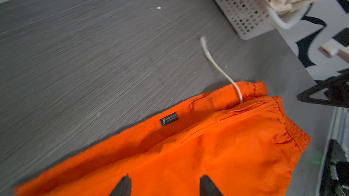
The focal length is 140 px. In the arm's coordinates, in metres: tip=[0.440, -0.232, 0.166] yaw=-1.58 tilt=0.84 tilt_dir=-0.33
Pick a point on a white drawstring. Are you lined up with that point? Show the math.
White drawstring: pixel (217, 69)
Where the gripper would land if it went straight down: (134, 168)
Error right in the image: about 0.194 m
Error up in the image: about 0.205 m
Image right, in the arm's axes = (cos(yaw), sin(yaw)) = (cos(-1.58), sin(-1.58)) = (-0.009, -1.000)
Image up, in the arm's axes = (-sin(yaw), cos(yaw)) = (1.000, -0.009)
Move = error right * image right + error up * image up = 0.194 * (-0.009, -1.000) + 0.205 * (1.000, -0.009) = (0.203, -0.196) m
Target = tip + move = (0.440, -0.232) + (0.203, -0.196) = (0.643, -0.428) m
Length of the move = sqrt(0.203^2 + (-0.196)^2) = 0.282 m
Lined up (within 0.02 m)? 0.282 >= 0.02, so no
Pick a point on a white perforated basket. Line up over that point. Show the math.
White perforated basket: pixel (239, 10)
Where the gripper would land if it went straight down: (134, 168)
Error right in the image: about 0.242 m
Error up in the image: about 0.346 m
Image right, in the arm's axes = (cos(yaw), sin(yaw)) = (cos(-1.58), sin(-1.58)) = (-0.009, -1.000)
Image up, in the arm's axes = (-sin(yaw), cos(yaw)) = (1.000, -0.009)
Move = error right * image right + error up * image up = 0.242 * (-0.009, -1.000) + 0.346 * (1.000, -0.009) = (0.344, -0.245) m
Target = tip + move = (0.440, -0.232) + (0.344, -0.245) = (0.784, -0.477) m
Length of the move = sqrt(0.344^2 + (-0.245)^2) = 0.422 m
Lined up before moving (within 0.02 m)? 0.422 >= 0.02, so no
